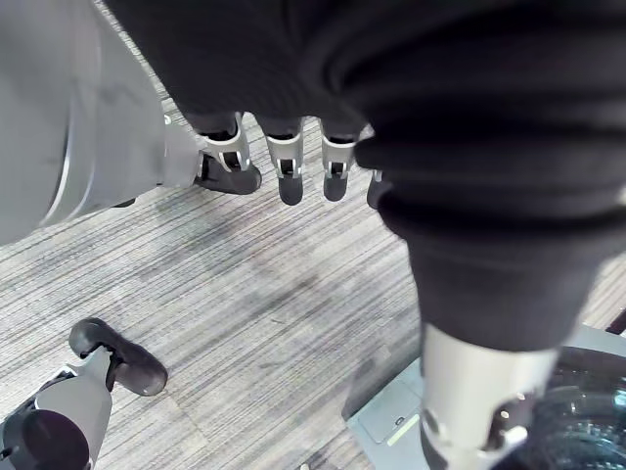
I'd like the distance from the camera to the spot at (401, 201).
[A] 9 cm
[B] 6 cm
B
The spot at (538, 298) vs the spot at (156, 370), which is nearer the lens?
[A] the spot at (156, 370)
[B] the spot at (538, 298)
B
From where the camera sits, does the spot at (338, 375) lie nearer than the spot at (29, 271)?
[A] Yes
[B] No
B
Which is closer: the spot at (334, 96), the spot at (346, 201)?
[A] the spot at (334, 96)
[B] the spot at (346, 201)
A
